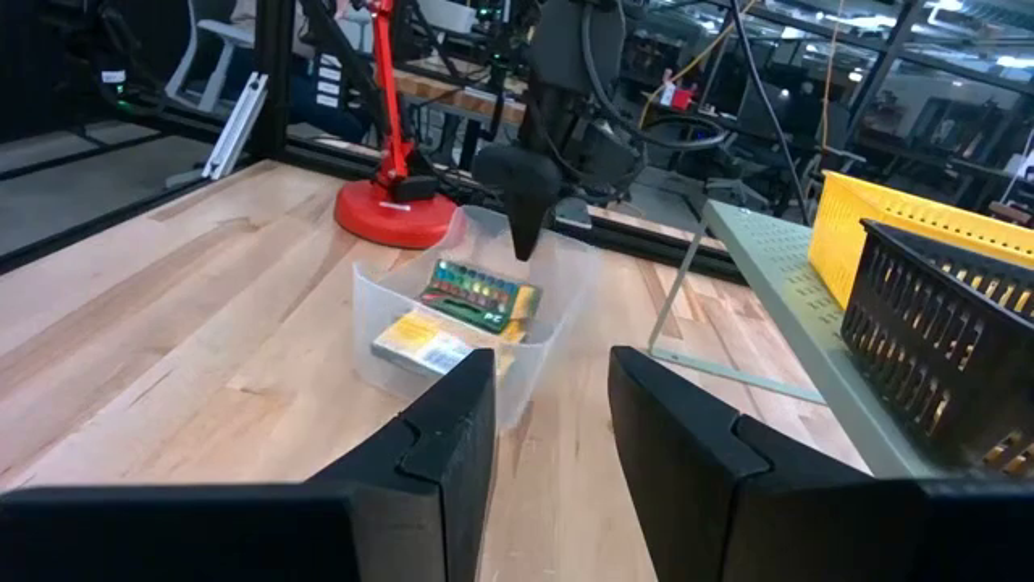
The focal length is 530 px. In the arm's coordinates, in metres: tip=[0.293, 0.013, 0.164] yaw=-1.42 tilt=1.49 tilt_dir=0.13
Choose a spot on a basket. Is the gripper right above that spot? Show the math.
Basket: at (939, 320)
Going straight down, the gripper lands: below the picture
Gap right in the picture ~ 0.130 m
Gap up in the picture ~ 0.058 m
Picture right, in the arm's axes = (cos(yaw), sin(yaw)) = (cos(-1.42), sin(-1.42)) = (0.150, -0.989)
Picture up, in the arm's axes = (-sin(yaw), cos(yaw)) = (0.989, 0.150)
Move = gap right * picture right + gap up * picture up = 0.130 * (0.150, -0.989) + 0.058 * (0.989, 0.150) = (0.077, -0.120) m
Goal = tip + move = (0.293, 0.013) + (0.077, -0.120) = (0.370, -0.107) m
Distance to move = sqrt(0.077**2 + (-0.120)**2) = 0.143 m
Lined up (within 0.02 m)? 0.143 >= 0.02, so no
